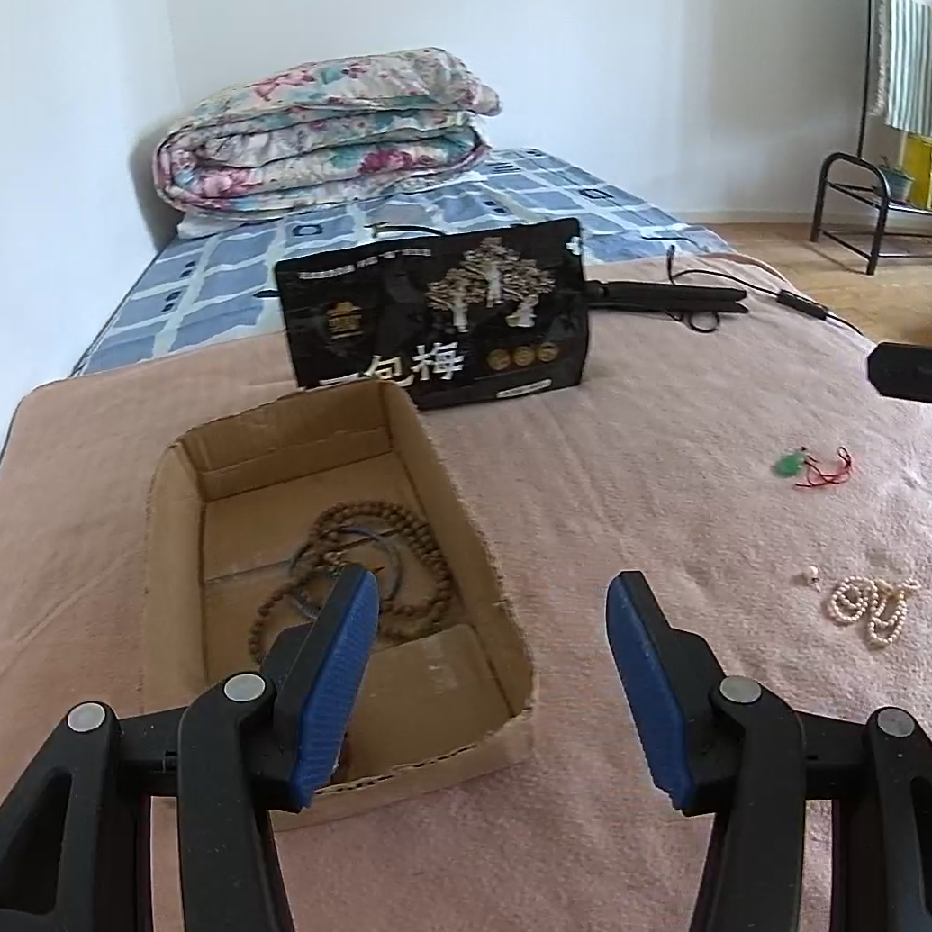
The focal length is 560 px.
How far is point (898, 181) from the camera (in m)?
1.472
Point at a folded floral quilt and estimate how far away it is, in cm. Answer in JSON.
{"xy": [324, 134], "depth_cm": 99.1}
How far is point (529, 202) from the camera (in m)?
1.005
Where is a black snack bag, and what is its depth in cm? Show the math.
Location: (436, 317)
Endpoints: (287, 342), (590, 298)
Apparent span = √((590 - 287)² + (342 - 298)²) = 306 px
Real span ≈ 23.8 cm
Depth = focal length · real span / apparent span = 560 · 23.8 / 306 = 43.6 cm
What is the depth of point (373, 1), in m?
1.171
